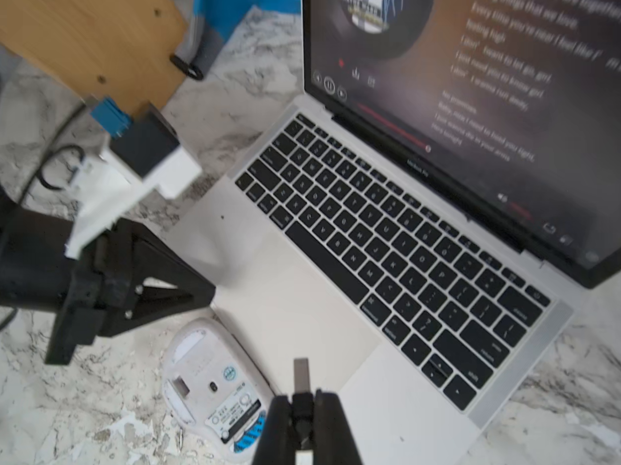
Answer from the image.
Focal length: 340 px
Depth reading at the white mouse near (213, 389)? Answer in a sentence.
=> The estimated depth of the white mouse near (213, 389) from the camera is 26.1 cm.
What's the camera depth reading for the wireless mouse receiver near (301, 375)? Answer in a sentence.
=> The range from the camera to the wireless mouse receiver near (301, 375) is 9.7 cm.
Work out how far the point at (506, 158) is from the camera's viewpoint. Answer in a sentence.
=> Measured from the camera, the point at (506, 158) is 23.8 cm away.
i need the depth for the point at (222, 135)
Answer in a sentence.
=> The z-distance from the camera to the point at (222, 135) is 38.6 cm.
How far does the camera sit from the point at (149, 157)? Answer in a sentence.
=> The distance from the camera to the point at (149, 157) is 18.6 cm.
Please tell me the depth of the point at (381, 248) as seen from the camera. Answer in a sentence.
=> The point at (381, 248) sits 29.4 cm from the camera.
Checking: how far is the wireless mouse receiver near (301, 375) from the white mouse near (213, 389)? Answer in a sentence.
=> From the wireless mouse receiver near (301, 375) to the white mouse near (213, 389) it is 19.5 cm.
